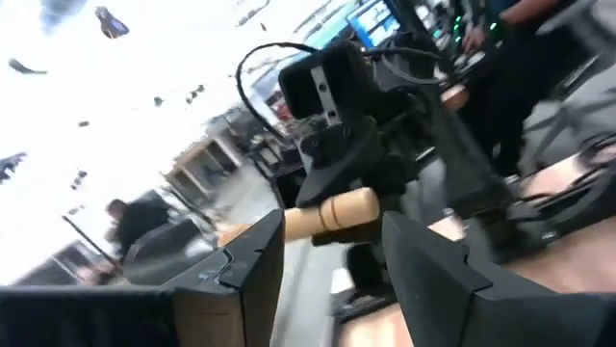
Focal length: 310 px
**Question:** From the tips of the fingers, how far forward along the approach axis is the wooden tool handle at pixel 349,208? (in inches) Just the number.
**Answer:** 1.8

